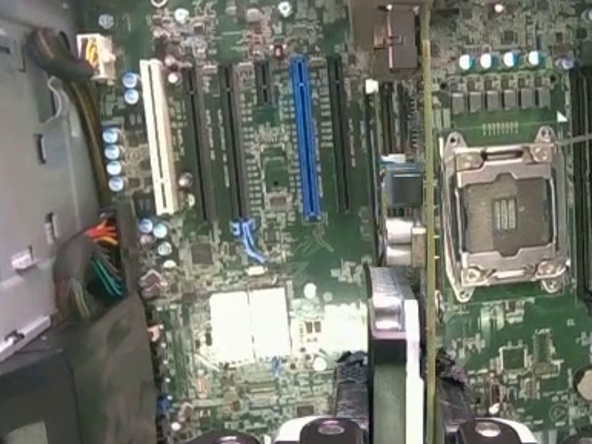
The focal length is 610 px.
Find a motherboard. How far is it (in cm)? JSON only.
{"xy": [252, 132], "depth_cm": 35.1}
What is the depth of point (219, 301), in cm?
35.6
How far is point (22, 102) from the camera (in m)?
0.27
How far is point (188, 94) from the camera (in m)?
0.34
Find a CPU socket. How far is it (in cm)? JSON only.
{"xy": [505, 191], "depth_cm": 36.4}
